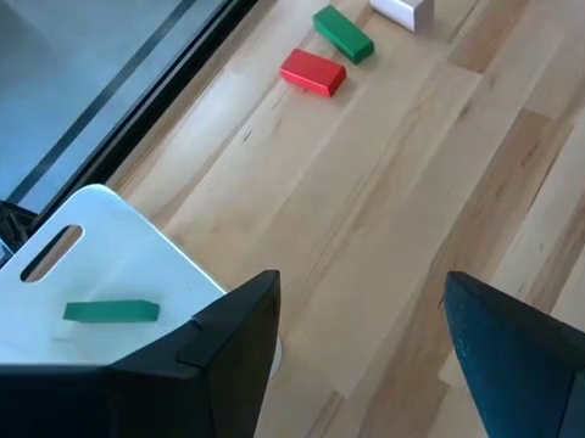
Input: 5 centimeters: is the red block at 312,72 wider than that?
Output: No
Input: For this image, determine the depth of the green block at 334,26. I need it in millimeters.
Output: In camera coordinates, the green block at 334,26 has a depth of 400 millimeters.
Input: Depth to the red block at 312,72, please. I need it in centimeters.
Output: The red block at 312,72 sits 38.3 centimeters from the camera.
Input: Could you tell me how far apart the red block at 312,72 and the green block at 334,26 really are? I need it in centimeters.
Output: The red block at 312,72 and the green block at 334,26 are 6.0 centimeters apart.
